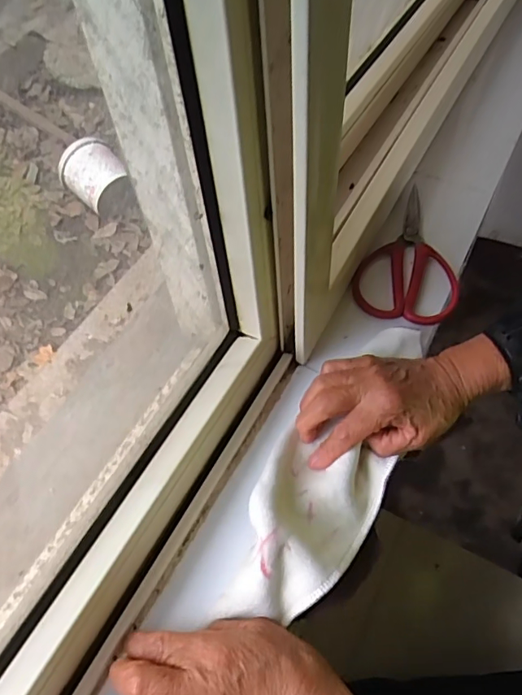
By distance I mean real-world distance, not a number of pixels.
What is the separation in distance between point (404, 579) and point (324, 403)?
1.175 feet

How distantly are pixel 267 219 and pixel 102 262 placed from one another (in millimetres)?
1915

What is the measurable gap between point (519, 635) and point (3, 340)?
5.918 feet

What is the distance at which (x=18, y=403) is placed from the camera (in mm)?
1558

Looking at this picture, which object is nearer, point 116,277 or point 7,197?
point 116,277

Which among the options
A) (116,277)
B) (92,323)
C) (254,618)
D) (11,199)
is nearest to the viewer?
(254,618)

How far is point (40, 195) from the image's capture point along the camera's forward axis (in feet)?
7.640

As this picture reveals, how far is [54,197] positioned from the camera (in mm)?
2345

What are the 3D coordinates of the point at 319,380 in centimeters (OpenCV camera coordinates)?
(4.7, 2.7, 39.7)

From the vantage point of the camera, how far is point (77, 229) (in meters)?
2.202

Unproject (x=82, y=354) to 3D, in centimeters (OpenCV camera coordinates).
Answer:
(-59.1, 2.1, 164.5)

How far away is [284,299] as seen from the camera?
0.401 metres

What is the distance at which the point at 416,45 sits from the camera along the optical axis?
0.645m

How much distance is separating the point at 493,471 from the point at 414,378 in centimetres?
105.2

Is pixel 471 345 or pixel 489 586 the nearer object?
pixel 471 345

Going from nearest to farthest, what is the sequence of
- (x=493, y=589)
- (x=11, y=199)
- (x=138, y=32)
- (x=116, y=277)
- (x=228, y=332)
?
1. (x=138, y=32)
2. (x=228, y=332)
3. (x=493, y=589)
4. (x=116, y=277)
5. (x=11, y=199)

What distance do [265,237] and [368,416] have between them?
15.3cm

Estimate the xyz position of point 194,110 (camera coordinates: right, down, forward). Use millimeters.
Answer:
(-33, -117, 244)

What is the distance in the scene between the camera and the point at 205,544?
37.8 centimetres

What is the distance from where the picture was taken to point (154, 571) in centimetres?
36.2

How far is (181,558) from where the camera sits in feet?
1.214

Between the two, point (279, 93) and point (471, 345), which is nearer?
point (279, 93)

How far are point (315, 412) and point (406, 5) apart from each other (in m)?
0.589
